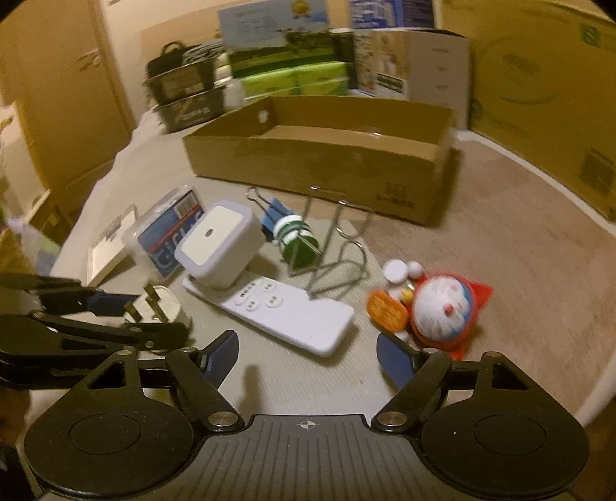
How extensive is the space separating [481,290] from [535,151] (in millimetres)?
350

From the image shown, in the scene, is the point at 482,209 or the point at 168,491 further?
the point at 482,209

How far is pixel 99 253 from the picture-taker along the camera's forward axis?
0.288 m

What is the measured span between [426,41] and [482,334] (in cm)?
42.5

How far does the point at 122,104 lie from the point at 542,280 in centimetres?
207.1

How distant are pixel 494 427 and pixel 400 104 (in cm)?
43.2

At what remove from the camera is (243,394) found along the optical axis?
0.162 m

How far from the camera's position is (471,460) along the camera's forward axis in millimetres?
39

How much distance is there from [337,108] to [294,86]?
25.4 cm

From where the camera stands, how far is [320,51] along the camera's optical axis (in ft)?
1.946

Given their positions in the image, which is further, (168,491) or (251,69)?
(251,69)

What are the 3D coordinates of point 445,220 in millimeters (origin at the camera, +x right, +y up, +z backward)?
(135, 46, -258)

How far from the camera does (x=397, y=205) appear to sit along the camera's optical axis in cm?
25.4

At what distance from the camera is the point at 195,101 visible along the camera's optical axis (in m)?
0.604

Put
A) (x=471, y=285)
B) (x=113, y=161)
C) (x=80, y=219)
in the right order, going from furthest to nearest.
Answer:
(x=113, y=161) → (x=80, y=219) → (x=471, y=285)

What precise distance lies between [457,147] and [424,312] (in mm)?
349

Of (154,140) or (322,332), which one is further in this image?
(154,140)

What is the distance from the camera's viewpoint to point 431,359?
85 mm

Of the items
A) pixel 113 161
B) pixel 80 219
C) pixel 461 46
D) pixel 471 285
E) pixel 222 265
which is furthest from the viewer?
pixel 113 161

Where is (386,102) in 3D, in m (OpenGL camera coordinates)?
(0.120, 0.248, -0.373)

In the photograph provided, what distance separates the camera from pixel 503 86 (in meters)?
0.311

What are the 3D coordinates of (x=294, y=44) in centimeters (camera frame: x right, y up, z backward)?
(-3.3, 55.7, -56.6)

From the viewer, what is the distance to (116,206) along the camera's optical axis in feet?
1.261
